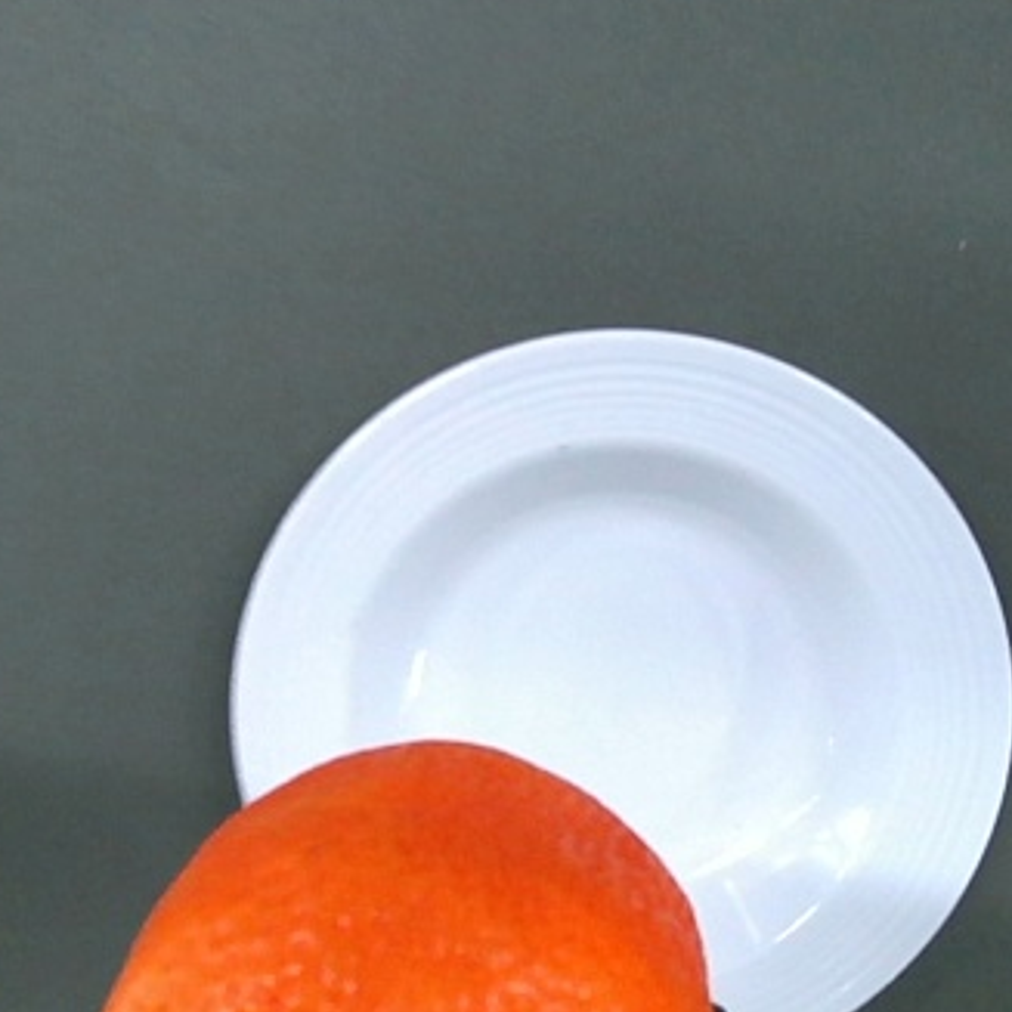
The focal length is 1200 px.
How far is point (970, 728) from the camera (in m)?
0.350
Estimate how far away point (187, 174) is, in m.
0.353
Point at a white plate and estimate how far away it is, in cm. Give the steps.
Location: (639, 561)
Endpoints: (314, 477), (992, 823)
Size in pixels = √((992 − 314)² + (823 − 477)²) = 761 px
Real size ≈ 22.2 cm
Depth = focal length × real size ÷ size in pixels = 1200 × 22.2 ÷ 761 = 35.0 cm
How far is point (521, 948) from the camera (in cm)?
10.7
